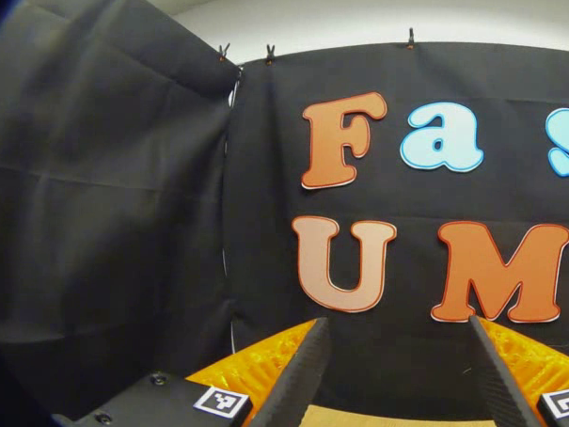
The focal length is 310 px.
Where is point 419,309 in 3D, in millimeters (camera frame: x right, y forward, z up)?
(330, 682, -291)

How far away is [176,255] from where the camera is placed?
0.920 metres

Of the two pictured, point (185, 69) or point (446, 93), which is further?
point (185, 69)

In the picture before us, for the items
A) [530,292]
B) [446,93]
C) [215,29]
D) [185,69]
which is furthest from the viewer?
[215,29]

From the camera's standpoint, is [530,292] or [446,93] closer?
[530,292]

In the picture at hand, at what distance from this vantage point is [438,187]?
2.245 ft

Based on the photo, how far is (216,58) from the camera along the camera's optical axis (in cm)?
108.1

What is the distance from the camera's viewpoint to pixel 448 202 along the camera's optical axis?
0.666 m

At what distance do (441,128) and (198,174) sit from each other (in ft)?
2.634

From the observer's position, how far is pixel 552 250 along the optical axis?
19.03 inches

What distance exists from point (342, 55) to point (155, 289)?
3.522 feet

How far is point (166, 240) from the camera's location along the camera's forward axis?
2.909 ft

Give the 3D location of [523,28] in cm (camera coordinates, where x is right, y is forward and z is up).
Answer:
(142.6, 115.0, 144.3)

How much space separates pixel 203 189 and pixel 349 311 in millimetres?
666

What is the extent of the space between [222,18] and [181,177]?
1.944 m

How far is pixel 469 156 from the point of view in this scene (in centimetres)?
64.1

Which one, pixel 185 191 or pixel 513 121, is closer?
pixel 513 121

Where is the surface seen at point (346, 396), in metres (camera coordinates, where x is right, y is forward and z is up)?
(0.132, 0.778, -0.654)

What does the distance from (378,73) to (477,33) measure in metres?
1.253

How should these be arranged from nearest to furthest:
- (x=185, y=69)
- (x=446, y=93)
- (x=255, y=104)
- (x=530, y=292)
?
1. (x=530, y=292)
2. (x=446, y=93)
3. (x=185, y=69)
4. (x=255, y=104)

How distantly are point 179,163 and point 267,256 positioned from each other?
1.509 ft

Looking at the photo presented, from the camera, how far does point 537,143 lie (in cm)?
54.5

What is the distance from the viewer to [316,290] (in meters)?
0.884
